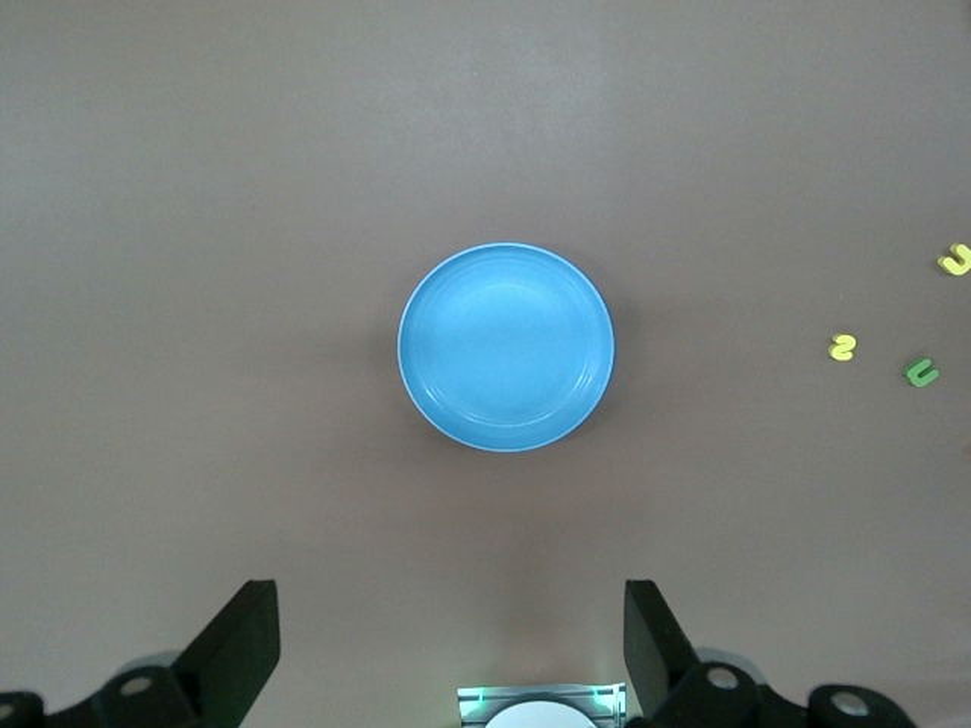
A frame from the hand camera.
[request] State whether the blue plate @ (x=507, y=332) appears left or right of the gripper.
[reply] Right
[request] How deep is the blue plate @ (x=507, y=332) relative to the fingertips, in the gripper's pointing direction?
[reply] 39cm
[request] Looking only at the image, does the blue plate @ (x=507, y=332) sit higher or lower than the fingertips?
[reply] Higher
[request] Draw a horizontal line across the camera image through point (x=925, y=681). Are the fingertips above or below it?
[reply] Above
